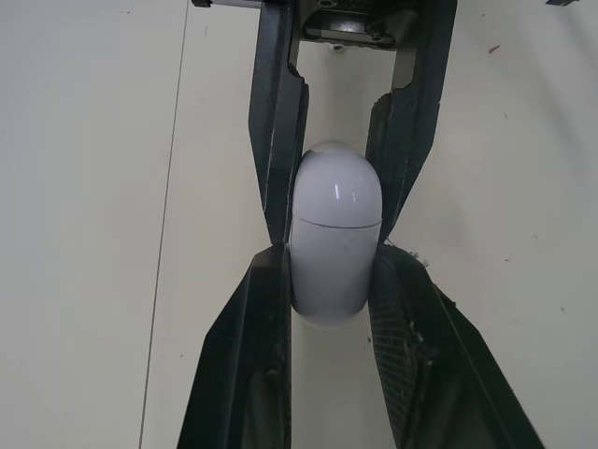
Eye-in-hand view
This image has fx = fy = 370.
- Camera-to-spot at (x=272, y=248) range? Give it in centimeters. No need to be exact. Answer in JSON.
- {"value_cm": 9}
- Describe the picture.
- A glossy white, rounded capsule-shaped object is held between dark gripper fingers above a pale, slightly marked surface.
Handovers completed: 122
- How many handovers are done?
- 122 handovers
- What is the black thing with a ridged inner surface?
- It is a gripper finger.
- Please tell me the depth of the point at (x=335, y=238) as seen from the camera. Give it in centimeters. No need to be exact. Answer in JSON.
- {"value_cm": 8}
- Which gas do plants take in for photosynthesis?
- Carbon dioxide
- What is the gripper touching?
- A white capsule-shaped object
